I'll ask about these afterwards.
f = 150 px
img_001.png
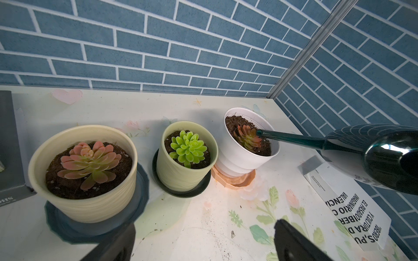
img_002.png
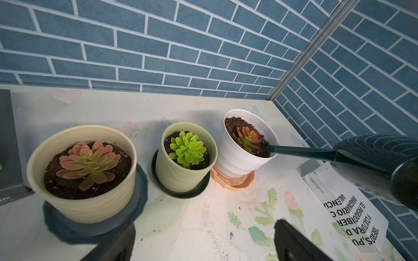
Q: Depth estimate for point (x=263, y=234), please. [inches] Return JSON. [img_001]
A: {"estimate_in": 12}
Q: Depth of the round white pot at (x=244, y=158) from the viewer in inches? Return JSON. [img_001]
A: {"estimate_in": 10}
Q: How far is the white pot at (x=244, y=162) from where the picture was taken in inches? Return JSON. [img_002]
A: {"estimate_in": 11}
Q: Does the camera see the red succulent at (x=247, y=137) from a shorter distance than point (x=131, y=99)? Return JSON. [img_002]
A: {"estimate": true}
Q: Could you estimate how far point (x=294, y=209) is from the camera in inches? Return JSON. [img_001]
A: {"estimate_in": 15}
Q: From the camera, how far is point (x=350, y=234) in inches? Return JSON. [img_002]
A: {"estimate_in": 16}
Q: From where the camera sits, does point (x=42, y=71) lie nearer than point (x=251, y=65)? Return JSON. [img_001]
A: {"estimate": true}
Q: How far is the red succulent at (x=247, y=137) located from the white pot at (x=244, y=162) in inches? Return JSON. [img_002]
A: {"estimate_in": 2}
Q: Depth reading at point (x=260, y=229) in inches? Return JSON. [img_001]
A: {"estimate_in": 12}
